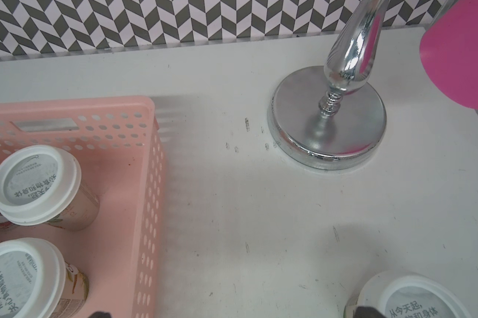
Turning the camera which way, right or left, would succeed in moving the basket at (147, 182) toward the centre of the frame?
Left
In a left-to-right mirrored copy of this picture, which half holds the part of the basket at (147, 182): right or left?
Right
